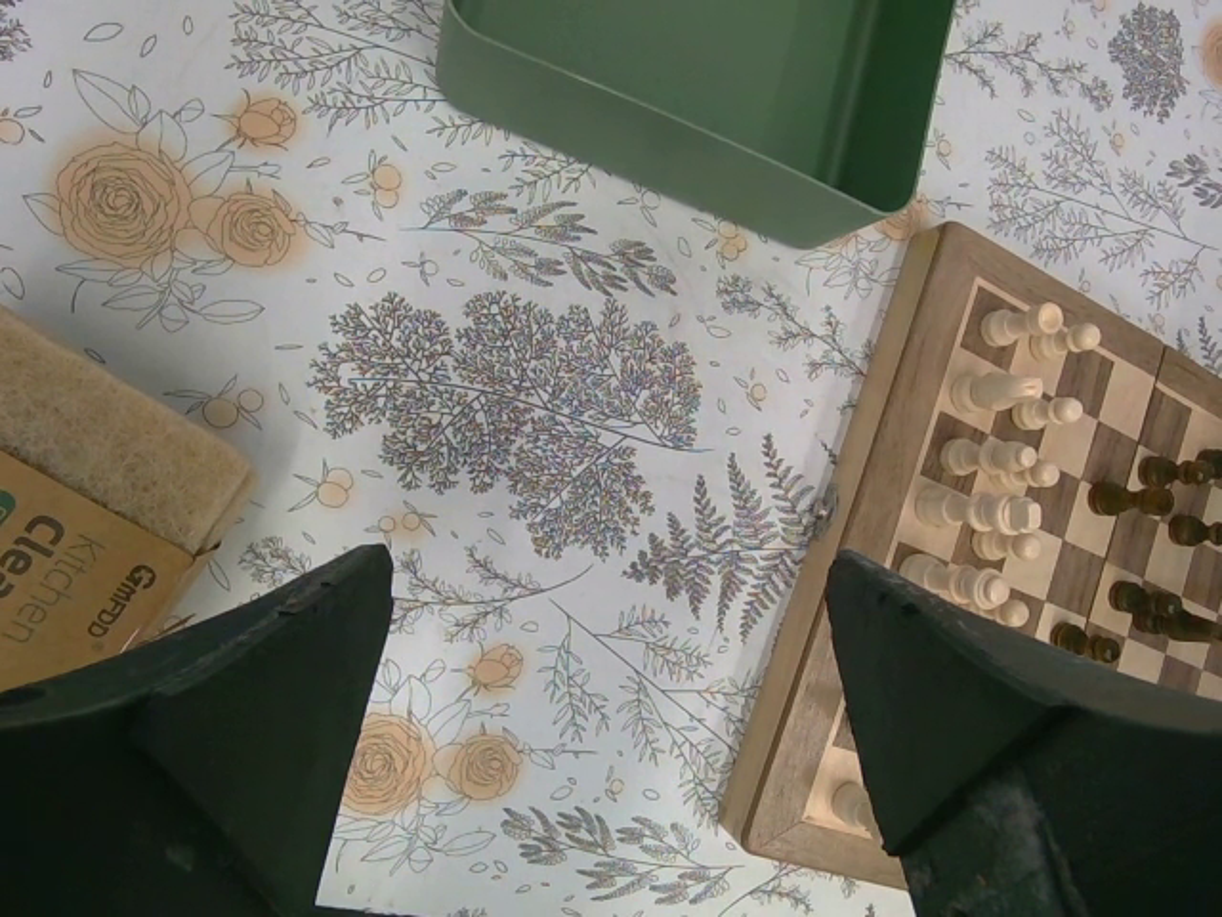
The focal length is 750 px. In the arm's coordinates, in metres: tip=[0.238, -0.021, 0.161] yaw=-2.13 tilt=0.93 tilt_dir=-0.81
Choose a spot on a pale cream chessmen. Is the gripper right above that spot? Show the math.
Pale cream chessmen: at (1003, 325)
Going straight down, the gripper lands at: (487, 520)
Offset right in the picture ~ 0.223 m
Offset up in the picture ~ 0.088 m
Picture right, in the arm's axes = (cos(yaw), sin(yaw)) = (cos(-2.13), sin(-2.13)) = (-0.531, -0.848)
Picture up, in the arm's axes = (-sin(yaw), cos(yaw)) = (0.848, -0.531)
Move = offset right * picture right + offset up * picture up = 0.223 * (-0.531, -0.848) + 0.088 * (0.848, -0.531) = (-0.044, -0.236) m
New position = tip + move = (0.238, -0.021) + (-0.044, -0.236) = (0.194, -0.257) m
Distance to move = sqrt((-0.044)**2 + (-0.236)**2) = 0.240 m
Lined up (within 0.02 m)? 0.240 >= 0.02, so no
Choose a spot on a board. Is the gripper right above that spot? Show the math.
Board: at (1152, 402)
Going straight down, the gripper lands at: (487, 520)
Offset right in the picture ~ 0.325 m
Offset up in the picture ~ 0.059 m
Picture right, in the arm's axes = (cos(yaw), sin(yaw)) = (cos(-2.13), sin(-2.13)) = (-0.531, -0.848)
Picture up, in the arm's axes = (-sin(yaw), cos(yaw)) = (0.848, -0.531)
Move = offset right * picture right + offset up * picture up = 0.325 * (-0.531, -0.848) + 0.059 * (0.848, -0.531) = (-0.123, -0.307) m
New position = tip + move = (0.238, -0.021) + (-0.123, -0.307) = (0.115, -0.328) m
Distance to move = sqrt((-0.123)**2 + (-0.307)**2) = 0.331 m
Lined up (within 0.02 m)? 0.331 >= 0.02, so no
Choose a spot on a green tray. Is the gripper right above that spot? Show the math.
Green tray: at (770, 113)
Going straight down, the gripper lands at: (487, 520)
Offset right in the picture ~ 0.120 m
Offset up in the picture ~ 0.179 m
Picture right, in the arm's axes = (cos(yaw), sin(yaw)) = (cos(-2.13), sin(-2.13)) = (-0.531, -0.848)
Picture up, in the arm's axes = (-sin(yaw), cos(yaw)) = (0.848, -0.531)
Move = offset right * picture right + offset up * picture up = 0.120 * (-0.531, -0.848) + 0.179 * (0.848, -0.531) = (0.088, -0.197) m
New position = tip + move = (0.238, -0.021) + (0.088, -0.197) = (0.326, -0.218) m
Distance to move = sqrt(0.088**2 + (-0.197)**2) = 0.216 m
Lined up (within 0.02 m)? 0.216 >= 0.02, so no
